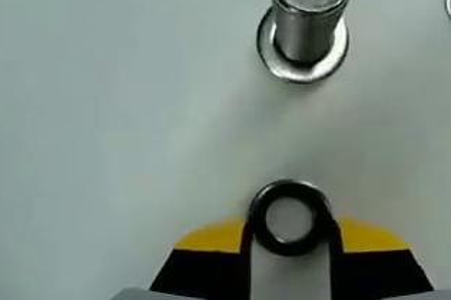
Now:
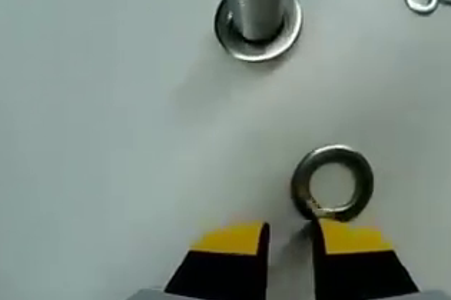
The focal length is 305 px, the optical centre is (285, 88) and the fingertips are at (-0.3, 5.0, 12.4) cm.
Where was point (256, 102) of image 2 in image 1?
[300, 121]
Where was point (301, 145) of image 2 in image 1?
[341, 163]
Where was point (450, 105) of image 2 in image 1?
out of view
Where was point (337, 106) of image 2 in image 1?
[377, 122]
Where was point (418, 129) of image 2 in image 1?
out of view
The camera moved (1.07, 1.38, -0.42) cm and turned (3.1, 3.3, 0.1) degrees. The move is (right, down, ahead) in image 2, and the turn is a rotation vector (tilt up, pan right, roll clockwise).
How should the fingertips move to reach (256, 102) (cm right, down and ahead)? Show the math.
In image 1: (300, 121)
Lens distortion: small
Without the rotation = (300, 121) rotated by (-3.1, -3.3, -0.1) degrees = (283, 138)
Parallax in y = 138 − 102 = 36 px
Pixels from centre = 138 − 88 = 50 px
Depth = (focal length × move down − pixels from centre × move ahead) / parallax = (305 × 1.38 − 50 × (-0.42)) / 36 = (420.9 − (-21)) / 36 = 441.9 / 36 = 12.3 cm
Right of the camera = (x − centre x) × depth / focal length = (256 − 285) × 12.3 / 305 = -1.2 cm
Down from the camera = (y − centre y) × depth / focal length = (102 − 88) × 12.3 / 305 = 0.6 cm
Offset = (right, down, depth) − fingertips = (-1.2, 0.6, 12.3) − (-0.3, 5.0, 12.4) = (-0.9, -4.4, -0.1) cm
Is that point where the fingertips would close? no
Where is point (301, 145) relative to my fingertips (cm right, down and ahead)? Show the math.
In image 1: (341, 163)
Lens distortion: small
Without the rotation = (341, 163) rotated by (-3.1, -3.3, -0.1) degrees = (324, 180)
Parallax in y = 180 − 145 = 35 px
Pixels from centre = 180 − 88 = 92 px
Depth = (focal length × move down − pixels from centre × move ahead) / parallax = (305 × 1.38 − 92 × (-0.42)) / 35 = (420.9 − (-38.64)) / 35 = 459.54 / 35 = 13.1 cm
Right of the camera = (x − centre x) × depth / focal length = (301 − 285) × 13.1 / 305 = 0.7 cm
Down from the camera = (y − centre y) × depth / focal length = (145 − 88) × 13.1 / 305 = 2.4 cm
Offset = (right, down, depth) − fingertips = (0.7, 2.4, 13.1) − (-0.3, 5.0, 12.4) = (1.0, -2.6, 0.7) cm
Is that point where the fingertips would close? no
